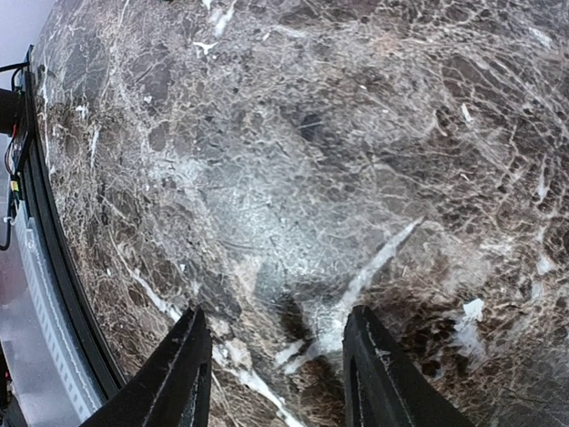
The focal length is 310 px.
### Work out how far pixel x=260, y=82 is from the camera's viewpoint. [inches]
4.6 inches

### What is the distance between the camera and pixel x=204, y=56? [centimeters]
13.4 centimeters

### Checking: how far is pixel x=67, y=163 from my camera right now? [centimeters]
21.1 centimeters

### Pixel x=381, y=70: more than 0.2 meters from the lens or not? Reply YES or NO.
NO

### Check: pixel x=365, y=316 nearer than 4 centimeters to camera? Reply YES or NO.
NO

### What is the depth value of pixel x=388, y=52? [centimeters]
9.1 centimeters

